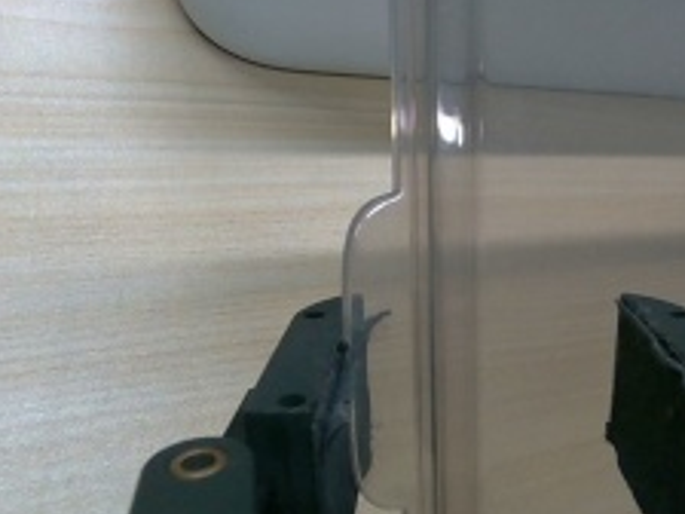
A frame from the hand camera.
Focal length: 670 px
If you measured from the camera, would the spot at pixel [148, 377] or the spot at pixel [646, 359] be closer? That would be the spot at pixel [646, 359].
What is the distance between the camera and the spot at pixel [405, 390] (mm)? Maybe 101 mm.
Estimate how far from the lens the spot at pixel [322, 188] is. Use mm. It's roughly 195 mm from the lens.
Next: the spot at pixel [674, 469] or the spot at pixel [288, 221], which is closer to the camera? The nearer one is the spot at pixel [674, 469].
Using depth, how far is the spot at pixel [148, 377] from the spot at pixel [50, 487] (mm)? My estimate is 29 mm.
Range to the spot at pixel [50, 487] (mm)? Looks like 136 mm.
